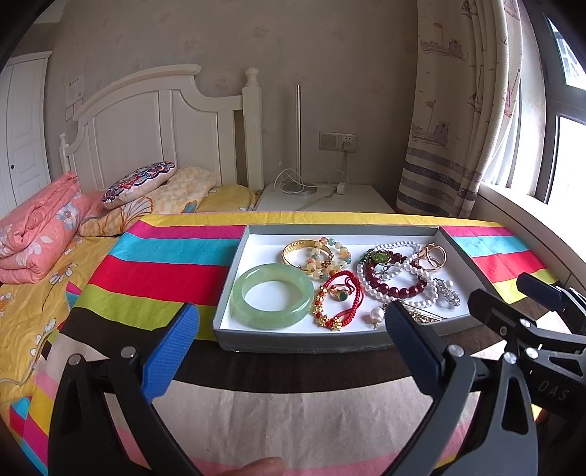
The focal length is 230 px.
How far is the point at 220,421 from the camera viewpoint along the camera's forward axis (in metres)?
0.114

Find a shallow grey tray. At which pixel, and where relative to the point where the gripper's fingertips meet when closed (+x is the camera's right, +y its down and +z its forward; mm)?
[293,342], offset (1, 40, 24)

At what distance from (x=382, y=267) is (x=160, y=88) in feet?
3.900

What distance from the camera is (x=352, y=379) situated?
145 millimetres

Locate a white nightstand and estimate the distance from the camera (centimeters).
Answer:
[329,199], 85.2 centimeters

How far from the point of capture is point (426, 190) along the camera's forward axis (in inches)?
26.84

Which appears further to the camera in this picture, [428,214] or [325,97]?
[325,97]

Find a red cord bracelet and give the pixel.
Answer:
(338, 304)

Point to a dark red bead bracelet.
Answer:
(396, 289)

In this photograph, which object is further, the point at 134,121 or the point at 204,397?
the point at 134,121

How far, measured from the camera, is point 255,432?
0.358 ft

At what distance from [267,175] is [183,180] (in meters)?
0.388

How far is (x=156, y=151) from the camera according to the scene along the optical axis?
932 mm

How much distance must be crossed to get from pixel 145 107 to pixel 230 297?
46.02 inches

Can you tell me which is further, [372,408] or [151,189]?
[151,189]

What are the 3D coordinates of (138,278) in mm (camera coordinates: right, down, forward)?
(-199, 49, 240)

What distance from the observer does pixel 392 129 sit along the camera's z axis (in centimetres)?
88.7

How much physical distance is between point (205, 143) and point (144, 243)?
781 millimetres

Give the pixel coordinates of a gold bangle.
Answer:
(297,253)

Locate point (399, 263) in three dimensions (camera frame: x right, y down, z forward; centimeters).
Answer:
(13.5, 2.8, 26.1)

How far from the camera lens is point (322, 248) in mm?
282

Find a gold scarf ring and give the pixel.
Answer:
[434, 256]

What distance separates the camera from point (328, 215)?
1.274ft
